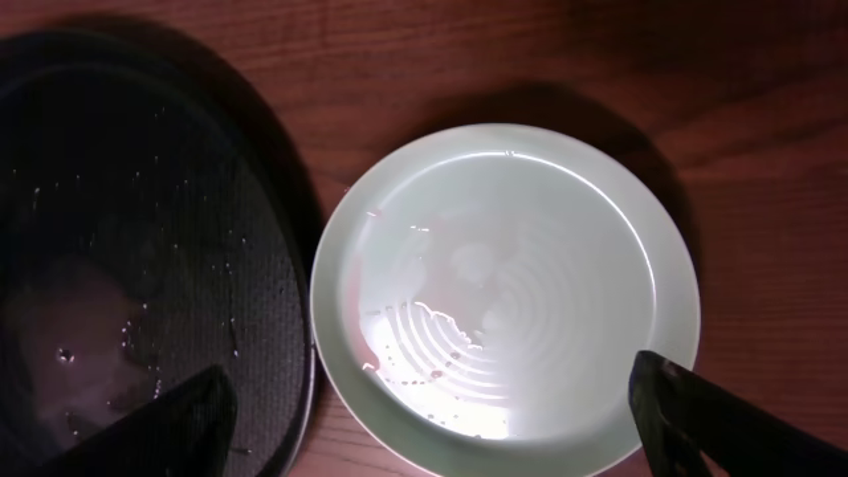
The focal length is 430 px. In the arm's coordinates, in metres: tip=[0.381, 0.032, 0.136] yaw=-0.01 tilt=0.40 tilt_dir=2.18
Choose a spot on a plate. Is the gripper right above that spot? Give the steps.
Plate: pixel (504, 292)
Spot straight below the gripper: (484, 276)
Offset right in the image ~ 0.011 m
Offset up in the image ~ -0.008 m
Image right, in the arm's axes = (cos(yaw), sin(yaw)) = (cos(-0.01), sin(-0.01)) = (1.000, -0.010)
Image up, in the arm's axes = (-sin(yaw), cos(yaw)) = (0.010, 1.000)
Move = offset right * image right + offset up * image up = 0.011 * (1.000, -0.010) + (-0.008) * (0.010, 1.000) = (0.011, -0.008) m
New position = tip + move = (0.381, 0.032) + (0.011, -0.008) = (0.392, 0.024) m
Length of the move = sqrt(0.011**2 + (-0.008)**2) = 0.014 m
Lined up (within 0.02 m)? 0.014 < 0.02, so yes
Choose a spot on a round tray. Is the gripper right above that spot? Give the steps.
Round tray: pixel (133, 265)
Spot straight below the gripper: (484, 276)
Offset right in the image ~ -0.240 m
Offset up in the image ~ -0.007 m, after correcting for the viewing angle (in raw pixels, the point is above the landing spot)
Image right, in the arm's axes = (cos(yaw), sin(yaw)) = (cos(-0.01), sin(-0.01)) = (1.000, -0.010)
Image up, in the arm's axes = (-sin(yaw), cos(yaw)) = (0.010, 1.000)
Move = offset right * image right + offset up * image up = -0.240 * (1.000, -0.010) + (-0.007) * (0.010, 1.000) = (-0.240, -0.005) m
New position = tip + move = (0.381, 0.032) + (-0.240, -0.005) = (0.141, 0.027) m
Length of the move = sqrt((-0.240)**2 + (-0.005)**2) = 0.240 m
Lined up (within 0.02 m)? 0.240 >= 0.02, so no
